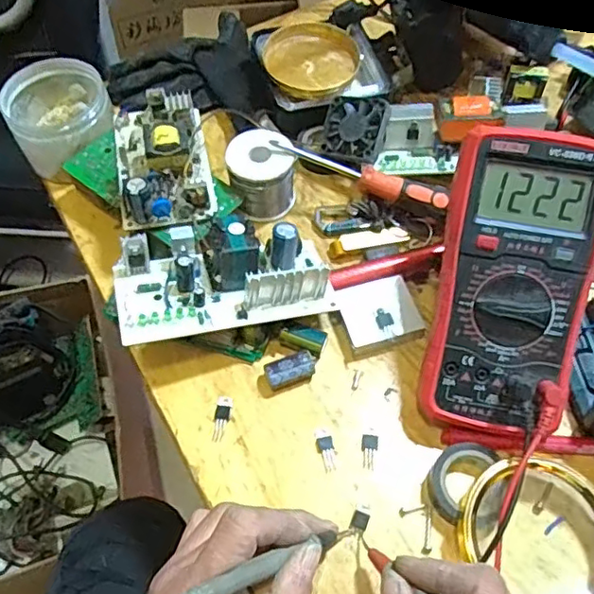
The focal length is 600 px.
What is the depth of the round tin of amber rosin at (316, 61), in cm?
52.9
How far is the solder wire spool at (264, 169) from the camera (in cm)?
47.7
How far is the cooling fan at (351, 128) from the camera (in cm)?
48.7
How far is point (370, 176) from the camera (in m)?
0.45
